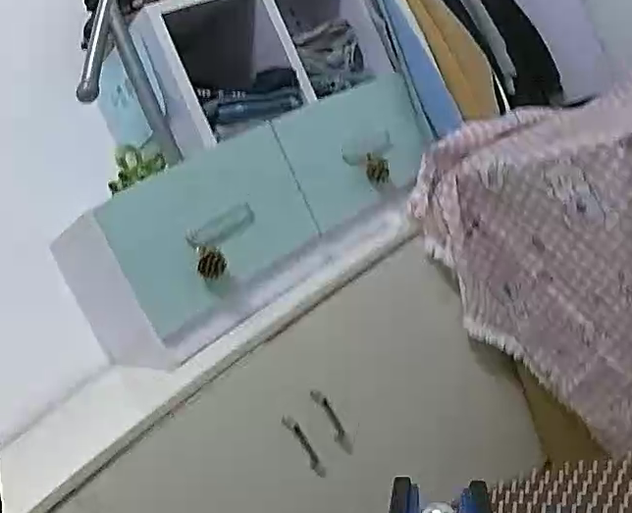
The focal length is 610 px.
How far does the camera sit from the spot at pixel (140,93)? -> About 101.2 cm.
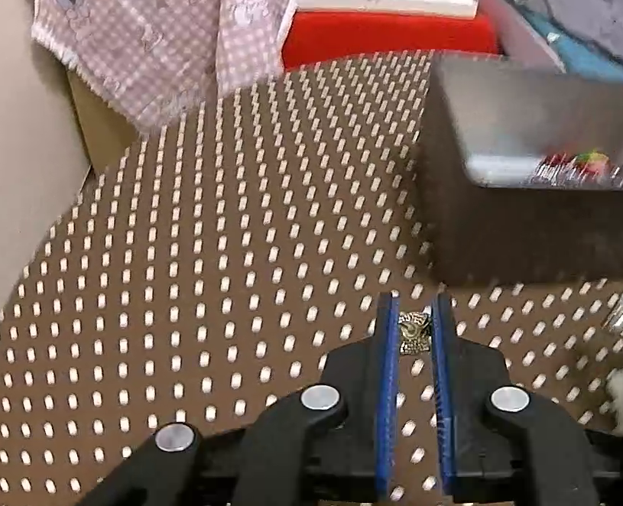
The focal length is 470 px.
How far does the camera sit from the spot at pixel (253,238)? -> About 22.7 cm.
